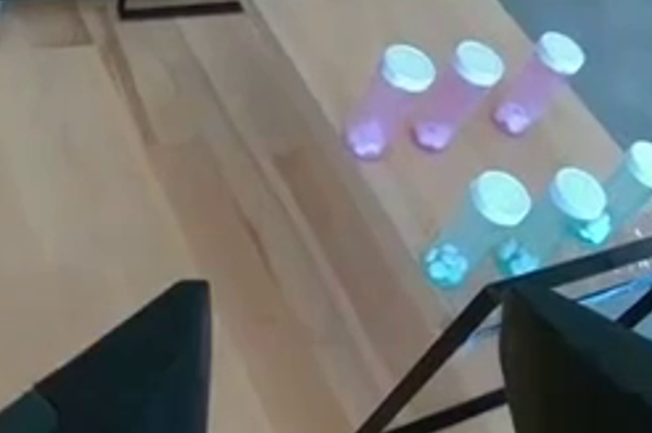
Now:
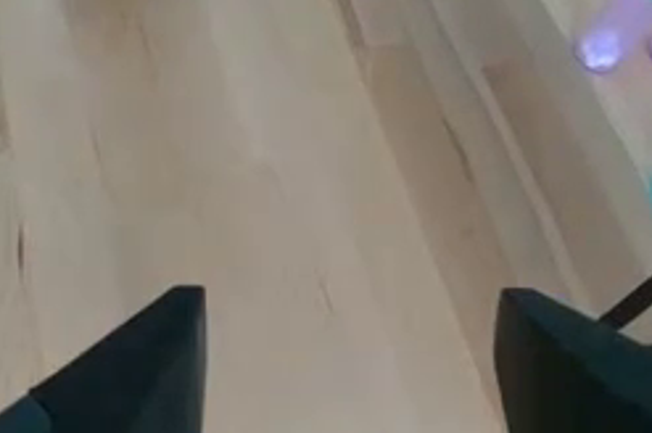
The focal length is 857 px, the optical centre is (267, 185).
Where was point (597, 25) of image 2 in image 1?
[360, 116]
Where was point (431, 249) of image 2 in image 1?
[233, 339]
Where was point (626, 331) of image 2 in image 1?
[423, 398]
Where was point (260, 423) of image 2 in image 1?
out of view
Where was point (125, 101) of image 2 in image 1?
out of view
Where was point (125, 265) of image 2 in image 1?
out of view
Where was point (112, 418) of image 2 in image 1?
on the gripper
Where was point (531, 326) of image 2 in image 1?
on the gripper
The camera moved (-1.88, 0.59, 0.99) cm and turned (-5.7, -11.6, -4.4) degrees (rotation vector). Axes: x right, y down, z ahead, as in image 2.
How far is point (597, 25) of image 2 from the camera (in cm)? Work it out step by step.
Same point in image 1: (360, 116)
Lens distortion: small
With the camera's turn undone = (360, 116) rotated by (5.7, 11.6, 4.4) degrees = (553, 39)
Disparity in x = 553 - 597 = -44 px
Pixels from centre = 553 - 267 = 286 px
Depth = (focal length × move right - pixels from centre × move ahead) / disparity = (857 × (-1.88) - 286 × 0.99) / (-44) = (-1611.16 - 283.14) / (-44) = -1894.3 / (-44) = 43.1 cm
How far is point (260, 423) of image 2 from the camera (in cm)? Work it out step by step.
Same point in image 1: out of view, so can't triangulate
Depth by eye ≈ 45.1 cm
